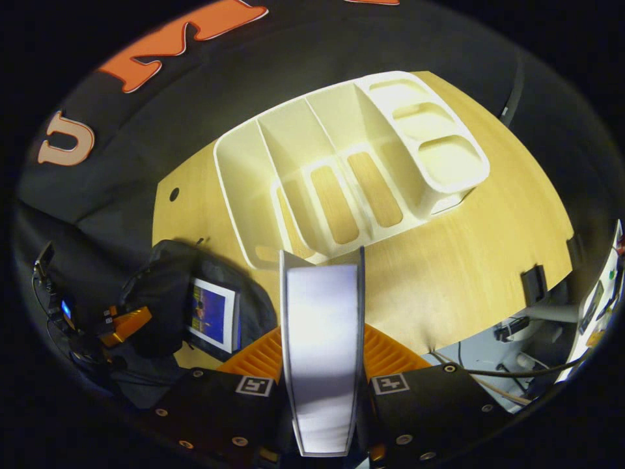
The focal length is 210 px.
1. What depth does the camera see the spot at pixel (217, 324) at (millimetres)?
369 millimetres
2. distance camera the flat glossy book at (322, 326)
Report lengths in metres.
0.090 metres
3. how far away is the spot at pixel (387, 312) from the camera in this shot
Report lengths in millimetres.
308 millimetres
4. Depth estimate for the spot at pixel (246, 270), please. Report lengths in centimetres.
41.8 centimetres
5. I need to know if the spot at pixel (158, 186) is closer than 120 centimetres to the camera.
yes
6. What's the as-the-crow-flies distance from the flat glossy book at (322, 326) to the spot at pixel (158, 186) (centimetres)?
92.9 centimetres
